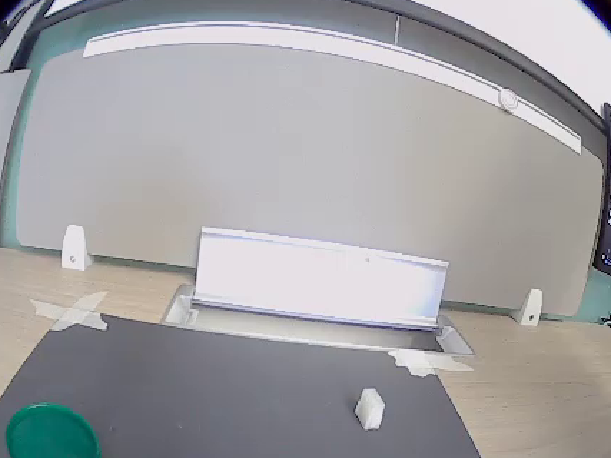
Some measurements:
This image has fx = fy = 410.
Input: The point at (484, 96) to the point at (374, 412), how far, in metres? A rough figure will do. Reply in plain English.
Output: 0.42 m
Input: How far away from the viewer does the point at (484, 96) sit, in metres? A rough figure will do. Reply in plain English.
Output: The point at (484, 96) sits about 0.45 m away.
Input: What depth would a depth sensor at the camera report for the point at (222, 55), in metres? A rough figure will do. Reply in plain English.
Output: It's 0.42 m away.
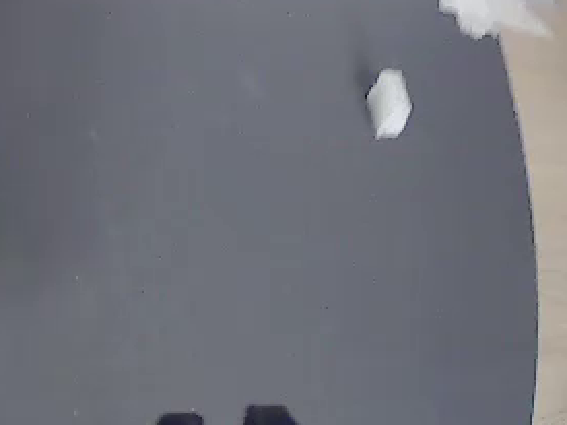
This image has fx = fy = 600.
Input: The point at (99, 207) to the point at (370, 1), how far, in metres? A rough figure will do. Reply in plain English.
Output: 0.20 m
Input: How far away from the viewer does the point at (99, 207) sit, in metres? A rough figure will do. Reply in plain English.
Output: The point at (99, 207) sits about 0.25 m away.
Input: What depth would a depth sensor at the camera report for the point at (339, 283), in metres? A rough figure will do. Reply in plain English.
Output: It's 0.26 m away.
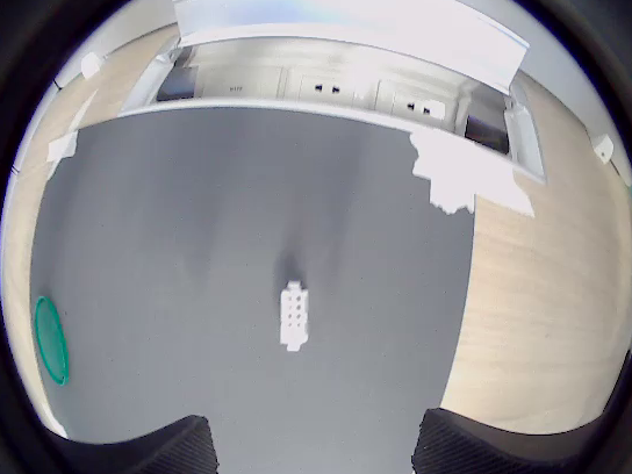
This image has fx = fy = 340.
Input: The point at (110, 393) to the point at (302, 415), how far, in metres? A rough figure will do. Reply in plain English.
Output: 0.14 m
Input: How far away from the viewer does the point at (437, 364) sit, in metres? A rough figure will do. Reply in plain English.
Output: The point at (437, 364) sits about 0.16 m away.
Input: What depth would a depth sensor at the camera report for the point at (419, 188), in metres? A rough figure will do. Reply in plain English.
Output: It's 0.17 m away.
